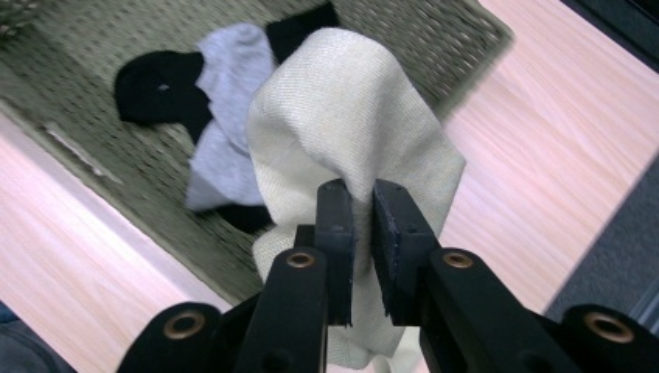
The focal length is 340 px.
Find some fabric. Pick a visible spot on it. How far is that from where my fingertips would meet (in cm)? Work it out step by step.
Where the fingertips would meet: pixel (355, 205), depth: about 11.2 cm
Fabric: pixel (238, 66), depth: about 32.0 cm
Forward = object depth - fingertip depth = 32.0 - 11.2 = 20.8 cm
Right of the fingertips: about -9.5 cm
Down from the fingertips: about -12.1 cm
Distance = sqrt(forward^2 + right^2 + down^2) = sqrt(20.8^2 + (-9.5)^2 + (-12.1)^2) = 25.9 cm
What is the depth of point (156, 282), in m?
0.317
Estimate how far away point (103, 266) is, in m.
0.318
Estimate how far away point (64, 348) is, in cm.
30.8
